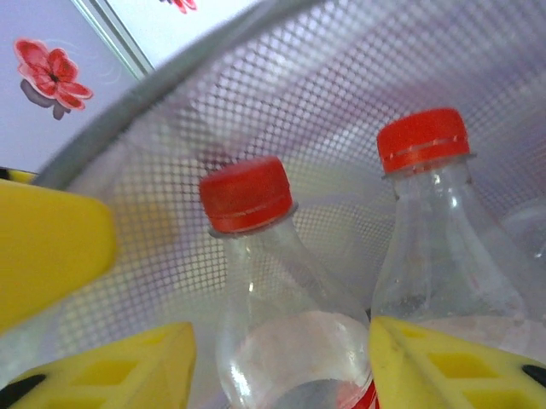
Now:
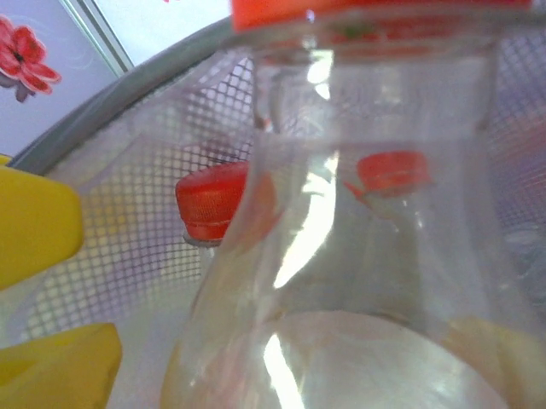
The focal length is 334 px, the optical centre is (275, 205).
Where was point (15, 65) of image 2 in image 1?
[52, 85]
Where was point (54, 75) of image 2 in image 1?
[86, 92]
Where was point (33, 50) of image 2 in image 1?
[67, 70]
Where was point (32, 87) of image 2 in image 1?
[68, 105]
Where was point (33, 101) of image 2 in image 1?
[69, 118]
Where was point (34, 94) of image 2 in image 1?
[69, 111]
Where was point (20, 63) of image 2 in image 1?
[55, 83]
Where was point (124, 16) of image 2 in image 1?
[146, 30]
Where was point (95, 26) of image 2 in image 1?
[121, 42]
